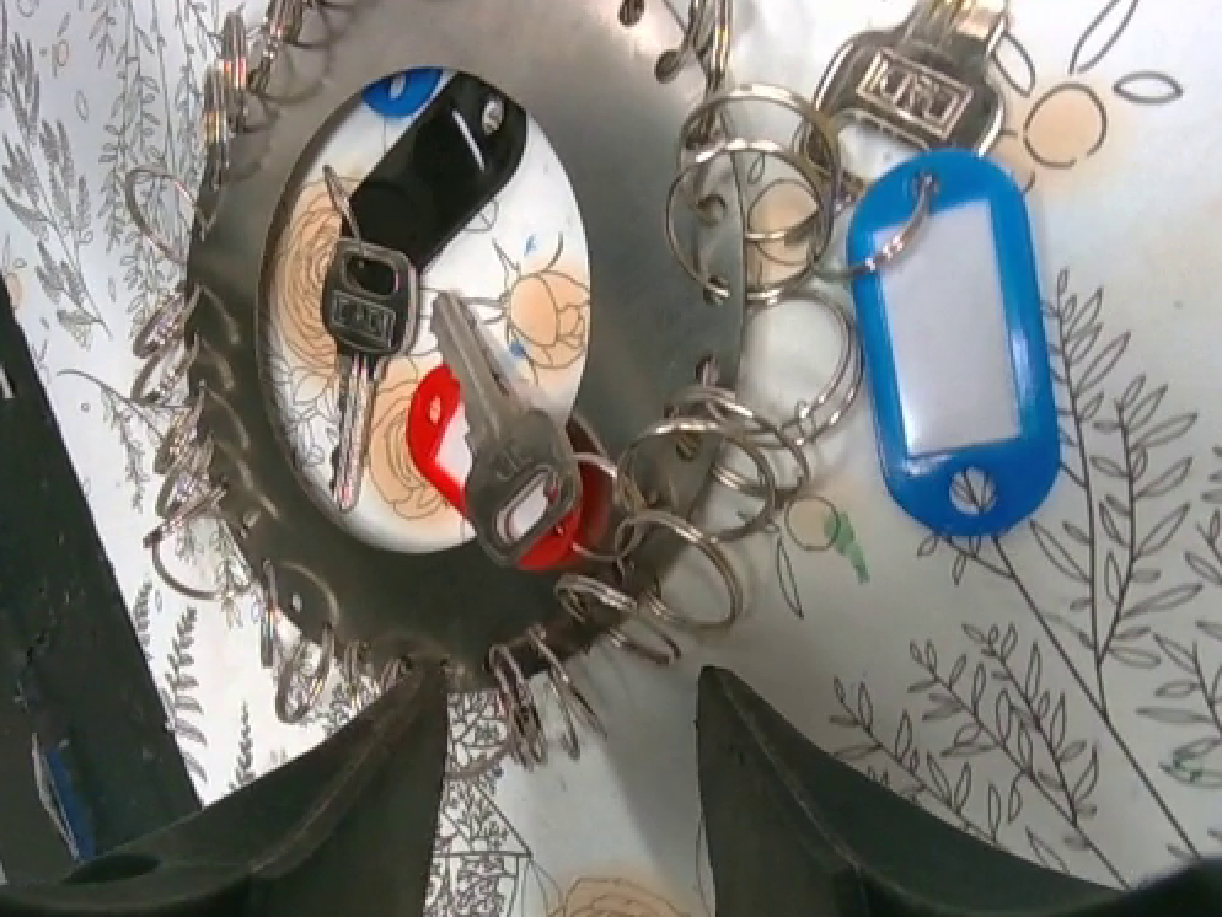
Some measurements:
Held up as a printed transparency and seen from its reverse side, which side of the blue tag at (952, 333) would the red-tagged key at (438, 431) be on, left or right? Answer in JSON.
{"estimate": "right"}
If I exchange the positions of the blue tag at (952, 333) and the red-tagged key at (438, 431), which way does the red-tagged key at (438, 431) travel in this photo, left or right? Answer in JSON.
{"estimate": "right"}
